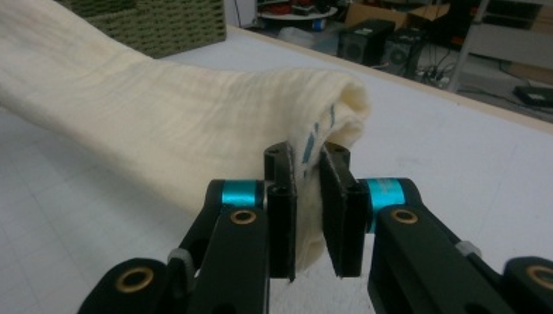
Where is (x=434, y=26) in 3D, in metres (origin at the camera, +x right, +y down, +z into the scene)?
(1.334, -1.107, 2.588)

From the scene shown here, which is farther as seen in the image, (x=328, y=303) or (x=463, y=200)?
(x=463, y=200)

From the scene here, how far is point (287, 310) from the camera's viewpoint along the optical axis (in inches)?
6.85

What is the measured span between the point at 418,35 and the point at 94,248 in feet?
6.165

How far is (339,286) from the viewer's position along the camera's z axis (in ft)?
0.610

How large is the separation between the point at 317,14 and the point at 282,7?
0.342 m

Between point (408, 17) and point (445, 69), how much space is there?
0.509m

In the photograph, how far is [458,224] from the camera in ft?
0.744

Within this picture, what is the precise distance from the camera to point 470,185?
26.1cm

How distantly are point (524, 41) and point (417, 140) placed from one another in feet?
5.496

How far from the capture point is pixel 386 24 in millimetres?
1777

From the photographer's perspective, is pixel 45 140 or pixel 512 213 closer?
pixel 512 213

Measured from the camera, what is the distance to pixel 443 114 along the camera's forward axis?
1.164ft

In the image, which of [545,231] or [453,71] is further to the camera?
[453,71]

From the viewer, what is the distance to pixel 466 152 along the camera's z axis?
0.981 ft

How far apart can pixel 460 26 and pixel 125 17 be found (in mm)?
2813

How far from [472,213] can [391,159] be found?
0.255ft

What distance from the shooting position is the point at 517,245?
21.3 centimetres

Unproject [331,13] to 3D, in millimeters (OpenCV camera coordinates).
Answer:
(531, -1388, 2955)

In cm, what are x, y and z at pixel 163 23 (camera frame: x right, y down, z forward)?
(-16.9, -20.1, 45.7)

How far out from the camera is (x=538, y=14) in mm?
1968

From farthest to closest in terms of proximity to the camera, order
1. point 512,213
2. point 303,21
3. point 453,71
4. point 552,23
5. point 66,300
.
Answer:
point 303,21 > point 552,23 > point 453,71 > point 512,213 > point 66,300

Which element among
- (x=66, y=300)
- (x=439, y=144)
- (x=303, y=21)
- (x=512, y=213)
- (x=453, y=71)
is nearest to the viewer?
(x=66, y=300)
